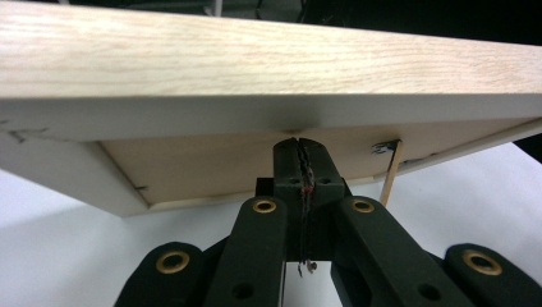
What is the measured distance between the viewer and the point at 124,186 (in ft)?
0.425

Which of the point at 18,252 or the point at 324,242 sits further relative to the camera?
the point at 18,252

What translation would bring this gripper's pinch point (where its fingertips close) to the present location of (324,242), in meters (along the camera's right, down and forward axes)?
(0.007, 0.020, -0.029)

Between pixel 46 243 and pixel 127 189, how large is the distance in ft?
0.363

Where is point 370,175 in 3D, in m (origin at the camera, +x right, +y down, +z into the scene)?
(0.102, 0.023, 0.286)

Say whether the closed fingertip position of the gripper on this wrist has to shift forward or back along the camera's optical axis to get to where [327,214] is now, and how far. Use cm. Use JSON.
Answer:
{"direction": "back", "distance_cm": 3.2}

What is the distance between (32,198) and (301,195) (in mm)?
234

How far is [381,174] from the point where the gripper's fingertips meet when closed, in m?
0.207

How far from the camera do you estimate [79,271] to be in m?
0.189

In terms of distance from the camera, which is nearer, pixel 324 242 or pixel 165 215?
pixel 324 242

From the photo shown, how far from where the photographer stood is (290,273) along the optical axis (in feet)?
0.722

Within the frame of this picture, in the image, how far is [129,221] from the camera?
8.54 inches

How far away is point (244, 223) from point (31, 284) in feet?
0.654

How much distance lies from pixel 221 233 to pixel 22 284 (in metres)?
0.131

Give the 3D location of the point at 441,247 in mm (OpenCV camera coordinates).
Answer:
(165, 91, 266)

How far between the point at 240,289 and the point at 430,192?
0.319 meters

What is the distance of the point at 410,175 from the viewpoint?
318mm

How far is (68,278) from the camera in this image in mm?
185

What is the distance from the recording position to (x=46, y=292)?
0.583 ft

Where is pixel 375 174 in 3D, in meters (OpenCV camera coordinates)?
(0.107, 0.021, 0.286)

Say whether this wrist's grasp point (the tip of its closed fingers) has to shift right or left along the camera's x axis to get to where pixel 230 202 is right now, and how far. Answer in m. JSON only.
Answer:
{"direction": "left", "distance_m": 0.045}

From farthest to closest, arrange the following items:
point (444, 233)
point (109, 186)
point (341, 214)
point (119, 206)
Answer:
point (444, 233), point (119, 206), point (109, 186), point (341, 214)

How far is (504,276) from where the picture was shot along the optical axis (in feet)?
0.168

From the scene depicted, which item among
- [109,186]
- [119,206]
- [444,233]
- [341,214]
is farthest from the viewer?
[444,233]

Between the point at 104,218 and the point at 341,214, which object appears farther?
the point at 104,218

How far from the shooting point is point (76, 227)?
0.676ft

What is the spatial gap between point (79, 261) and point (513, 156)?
521 mm
